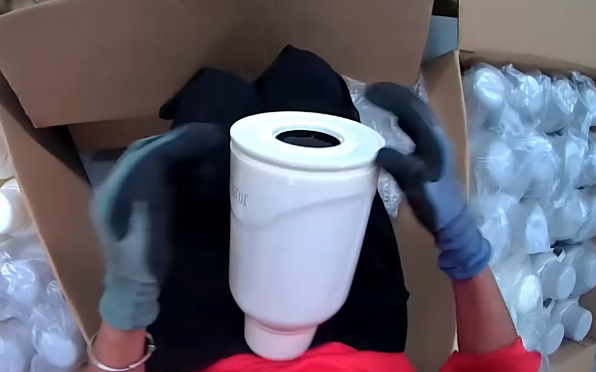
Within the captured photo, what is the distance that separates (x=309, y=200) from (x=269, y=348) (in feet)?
0.620

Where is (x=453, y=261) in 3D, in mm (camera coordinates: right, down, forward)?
(147, 70, 320)

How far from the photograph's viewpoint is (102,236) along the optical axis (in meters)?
0.233

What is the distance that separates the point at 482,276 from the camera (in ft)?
1.053

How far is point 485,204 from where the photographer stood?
620 millimetres

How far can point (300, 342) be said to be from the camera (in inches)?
14.82

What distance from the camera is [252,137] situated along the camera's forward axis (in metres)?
0.293

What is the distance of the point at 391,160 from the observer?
0.273 m

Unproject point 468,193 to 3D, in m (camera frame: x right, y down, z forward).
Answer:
(0.306, 0.020, 0.612)

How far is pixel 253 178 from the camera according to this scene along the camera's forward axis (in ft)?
0.908

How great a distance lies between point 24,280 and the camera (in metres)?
0.474

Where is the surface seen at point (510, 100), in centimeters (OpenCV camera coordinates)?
(42.8, -14.6, 63.2)

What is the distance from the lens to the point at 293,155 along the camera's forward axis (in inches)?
10.99
